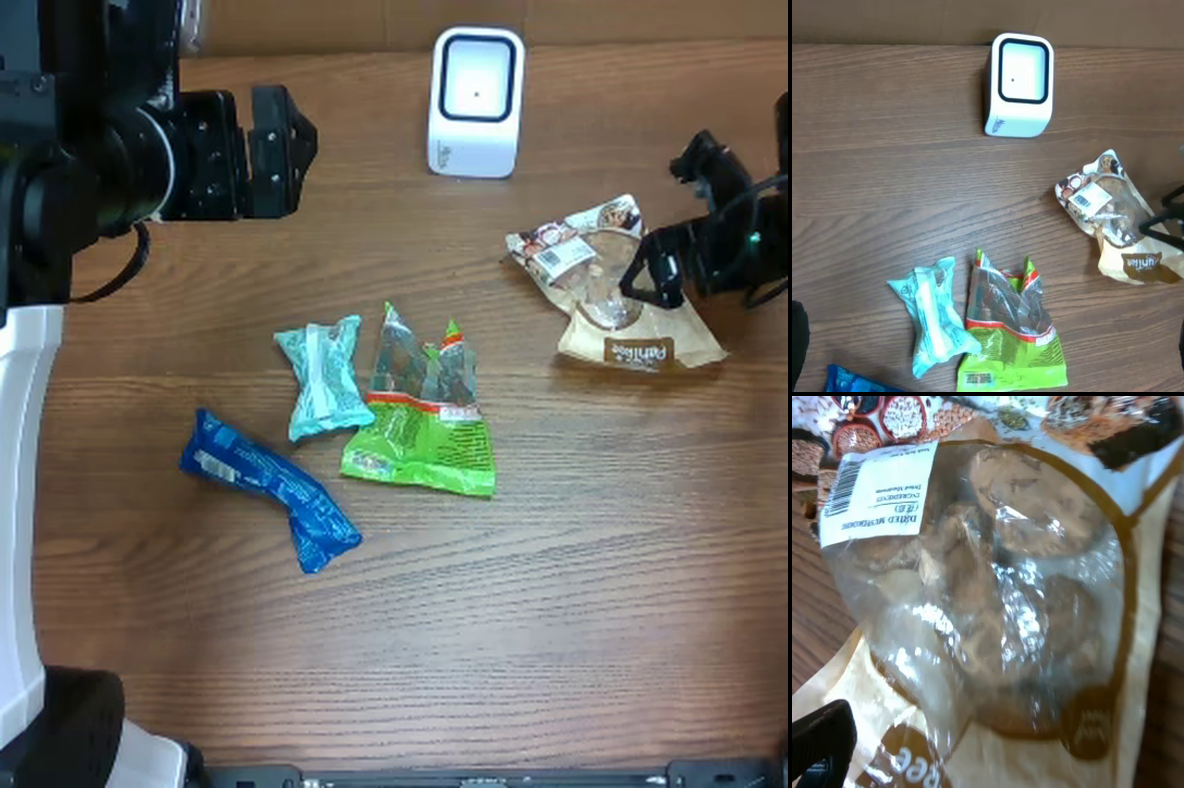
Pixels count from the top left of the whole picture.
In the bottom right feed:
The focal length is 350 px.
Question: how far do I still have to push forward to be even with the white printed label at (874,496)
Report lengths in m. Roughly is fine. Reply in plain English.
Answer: The approach-axis offset between the TCP and the white printed label at (874,496) is 0.05 metres.

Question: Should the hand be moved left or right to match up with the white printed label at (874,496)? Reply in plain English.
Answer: Relative to my fingers, the white printed label at (874,496) is on my left.

